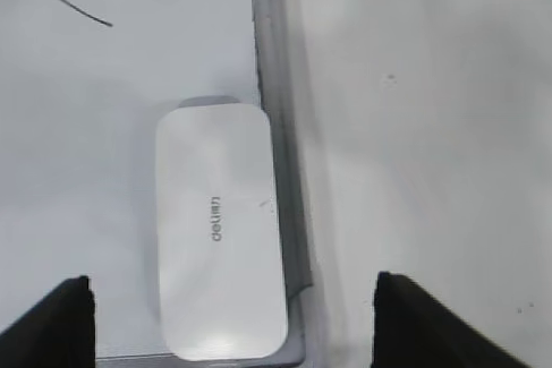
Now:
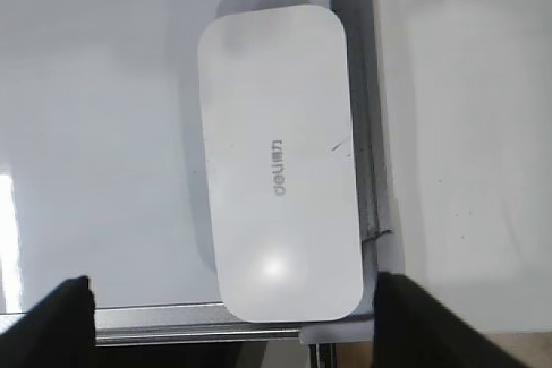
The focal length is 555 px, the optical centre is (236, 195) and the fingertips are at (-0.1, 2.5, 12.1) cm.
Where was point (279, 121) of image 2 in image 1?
[218, 183]
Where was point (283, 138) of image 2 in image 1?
[221, 195]
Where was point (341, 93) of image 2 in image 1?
[267, 163]
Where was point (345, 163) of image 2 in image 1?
[269, 217]
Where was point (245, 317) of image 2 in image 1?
[183, 356]
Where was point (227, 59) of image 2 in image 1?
[178, 139]
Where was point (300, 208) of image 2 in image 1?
[234, 253]
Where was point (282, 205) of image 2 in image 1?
[219, 251]
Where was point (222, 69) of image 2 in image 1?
[174, 145]
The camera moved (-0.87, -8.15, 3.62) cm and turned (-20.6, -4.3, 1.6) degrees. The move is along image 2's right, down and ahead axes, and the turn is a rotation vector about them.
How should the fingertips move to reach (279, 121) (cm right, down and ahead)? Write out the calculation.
In image 1: (218, 183)
Lens distortion: small
Without the rotation = (218, 183) rotated by (20.6, 4.3, -1.6) degrees = (257, -28)
Parallax in y = -28 - 121 = -149 px
Pixels from centre = -28 - 195 = -223 px
Depth = (focal length * move down - pixels from centre * move ahead) / parallax = (555 * (-8.15) - (-223) * 3.62) / (-149) = (-4523.25 - (-807.26)) / (-149) = -3715.99 / (-149) = 24.9 cm
Right of the camera = (x - centre x) * depth / focal length = (279 - 236) * 24.9 / 555 = 1.9 cm
Down from the camera = (y - centre y) * depth / focal length = (121 - 195) * 24.9 / 555 = -3.3 cm
From the fingertips = (right, down, depth) - fingertips = (1.9, -3.3, 24.9) - (-0.1, 2.5, 12.1) = (2.0, -5.8, 12.8) cm
Between the fingers? no
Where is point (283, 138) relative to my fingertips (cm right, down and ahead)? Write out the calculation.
In image 1: (221, 195)
Lens distortion: small
Without the rotation = (221, 195) rotated by (20.6, 4.3, -1.6) degrees = (261, -14)
Parallax in y = -14 - 138 = -152 px
Pixels from centre = -14 - 195 = -209 px
Depth = (focal length * move down - pixels from centre * move ahead) / parallax = (555 * (-8.15) - (-209) * 3.62) / (-152) = (-4523.25 - (-756.58)) / (-152) = -3766.67 / (-152) = 24.8 cm
Right of the camera = (x - centre x) * depth / focal length = (283 - 236) * 24.8 / 555 = 2.1 cm
Down from the camera = (y - centre y) * depth / focal length = (138 - 195) * 24.8 / 555 = -2.5 cm
From the fingertips = (right, down, depth) - fingertips = (2.1, -2.5, 24.8) - (-0.1, 2.5, 12.1) = (2.2, -5.0, 12.7) cm
Between the fingers? no
